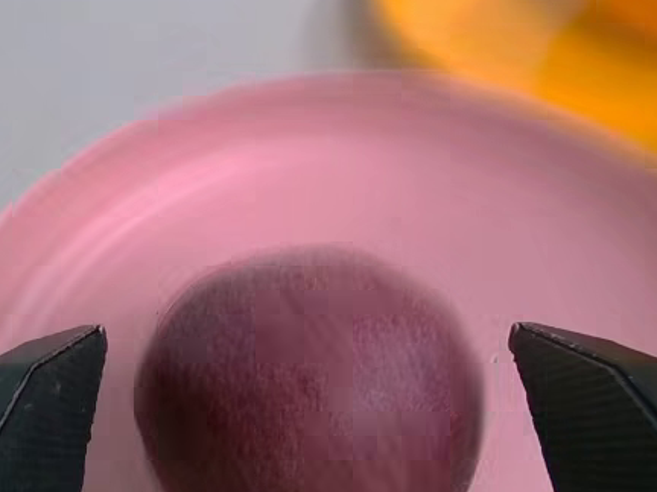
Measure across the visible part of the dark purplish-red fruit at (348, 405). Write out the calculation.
Real size ≈ 5.9 cm
Endpoints: (136, 405), (482, 405)
Size in the image = 482 - 136 = 346 px
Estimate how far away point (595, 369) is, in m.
0.080
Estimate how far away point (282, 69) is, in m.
0.226
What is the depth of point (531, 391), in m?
0.097
